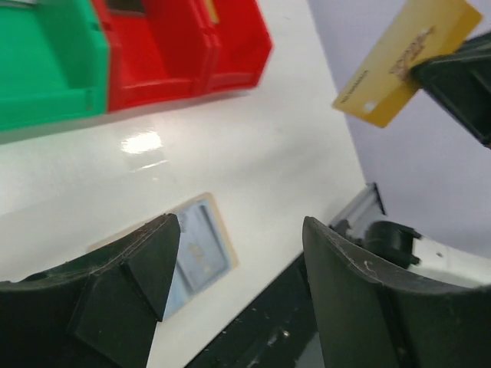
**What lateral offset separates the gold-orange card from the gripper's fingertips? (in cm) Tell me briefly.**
Should be 11.0 cm to the right.

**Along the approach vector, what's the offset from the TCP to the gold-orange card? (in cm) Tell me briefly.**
Still 10.2 cm.

